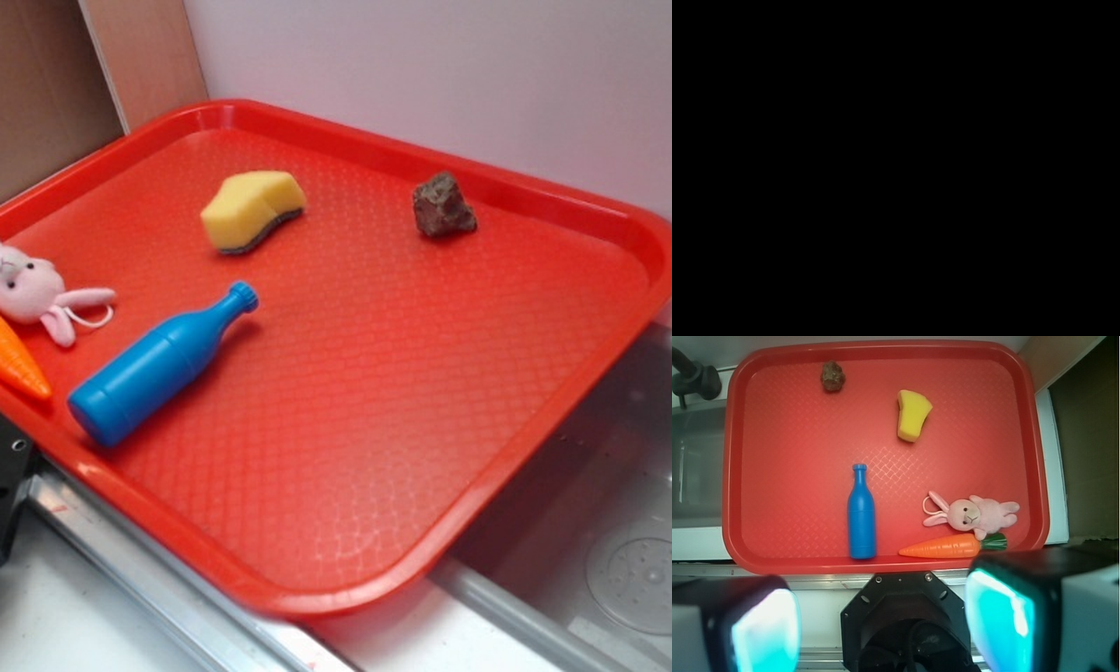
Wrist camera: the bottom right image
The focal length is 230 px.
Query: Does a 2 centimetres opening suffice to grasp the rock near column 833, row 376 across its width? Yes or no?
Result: No.
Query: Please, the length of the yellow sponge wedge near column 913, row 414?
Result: The longest side of the yellow sponge wedge near column 913, row 414 is approximately 6.5 centimetres.
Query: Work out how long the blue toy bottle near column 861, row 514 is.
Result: At full length, the blue toy bottle near column 861, row 514 measures close to 11.5 centimetres.
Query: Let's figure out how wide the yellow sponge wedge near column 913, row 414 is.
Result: The true width of the yellow sponge wedge near column 913, row 414 is 3.6 centimetres.
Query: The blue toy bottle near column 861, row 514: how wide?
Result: The physical width of the blue toy bottle near column 861, row 514 comes out to 3.1 centimetres.
